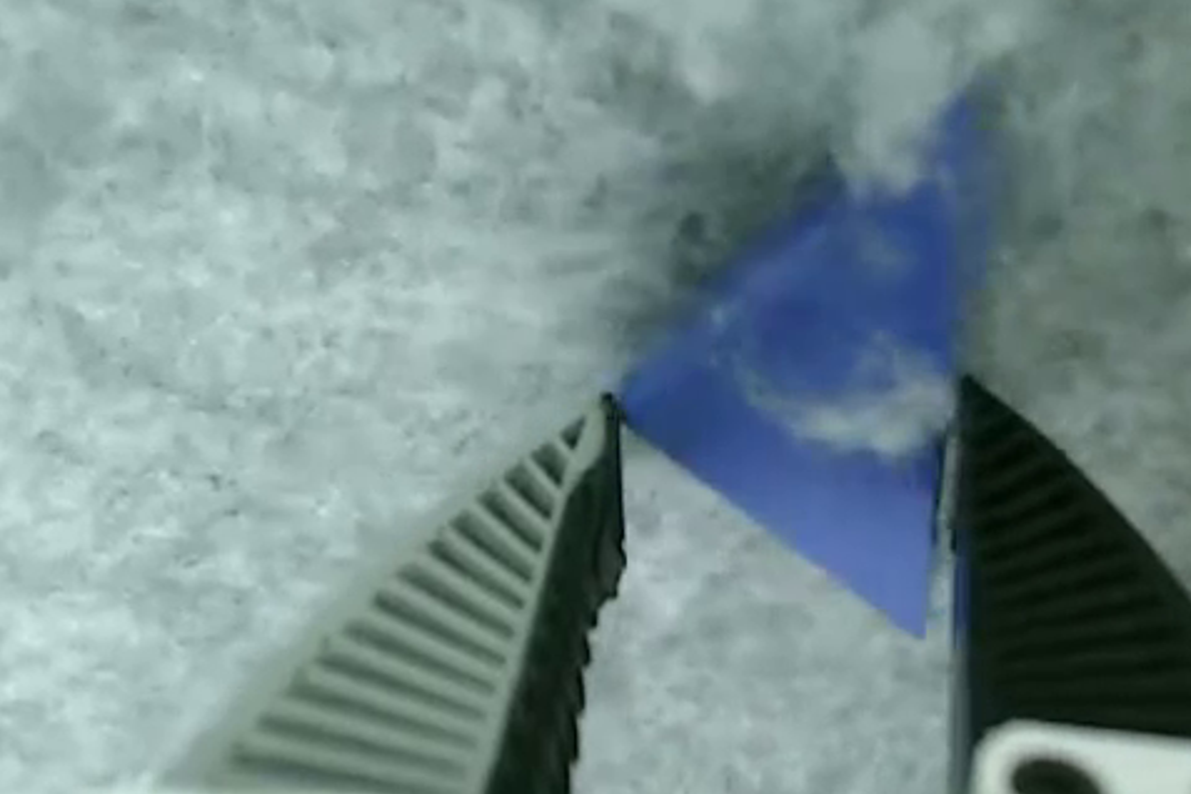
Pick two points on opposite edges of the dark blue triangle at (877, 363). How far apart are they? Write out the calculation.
Real span ≈ 4.0 cm
Edge pixels: (761, 523), (986, 214)
Span in pixels = √((986 − 761)² + (523 − 214)²) = 382 px
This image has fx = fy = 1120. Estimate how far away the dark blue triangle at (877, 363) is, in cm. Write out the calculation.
Distance from the camera = focal length × real span / span in pixels = 1120 × 4.0 / 382 = 11.7 cm
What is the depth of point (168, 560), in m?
0.13
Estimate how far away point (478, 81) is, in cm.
10.2
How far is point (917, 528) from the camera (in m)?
0.12
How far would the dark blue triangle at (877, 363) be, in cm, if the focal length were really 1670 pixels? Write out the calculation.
Distance from the camera = focal length × real span / span in pixels = 1670 × 4.0 / 382 = 17.5 cm
